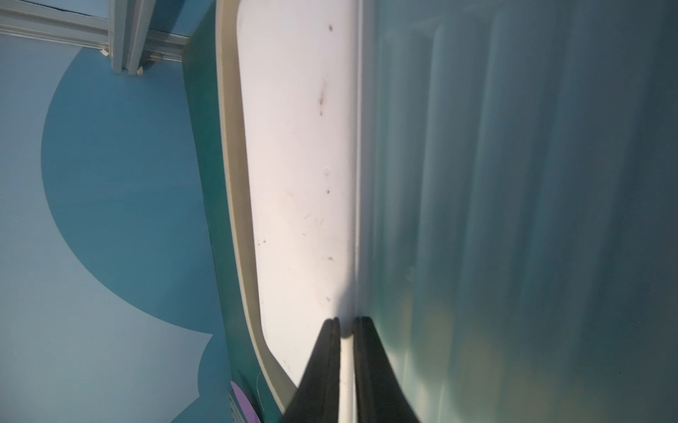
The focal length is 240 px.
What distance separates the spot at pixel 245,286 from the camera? ~6.4 in
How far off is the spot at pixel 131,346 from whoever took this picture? ~17.6 in
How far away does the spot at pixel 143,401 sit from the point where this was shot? ~18.6 in
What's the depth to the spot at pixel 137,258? ~17.0 in
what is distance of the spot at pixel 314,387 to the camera ~2.4 in
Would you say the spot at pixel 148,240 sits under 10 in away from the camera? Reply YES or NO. NO
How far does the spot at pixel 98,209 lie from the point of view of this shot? ~15.4 in
